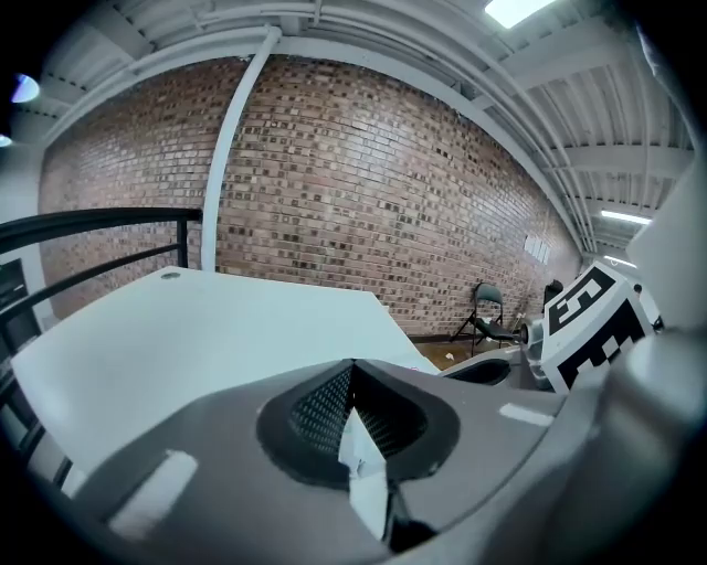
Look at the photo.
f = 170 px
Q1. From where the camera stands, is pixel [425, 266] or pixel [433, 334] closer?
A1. Pixel [425, 266].

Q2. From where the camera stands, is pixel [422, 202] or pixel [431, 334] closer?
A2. Pixel [422, 202].

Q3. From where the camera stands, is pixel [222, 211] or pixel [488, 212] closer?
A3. Pixel [222, 211].

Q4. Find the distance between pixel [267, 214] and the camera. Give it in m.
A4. 1.00 metres.

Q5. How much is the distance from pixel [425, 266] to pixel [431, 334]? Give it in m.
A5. 0.80 metres.

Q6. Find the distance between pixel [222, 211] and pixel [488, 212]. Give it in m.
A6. 2.33 metres.

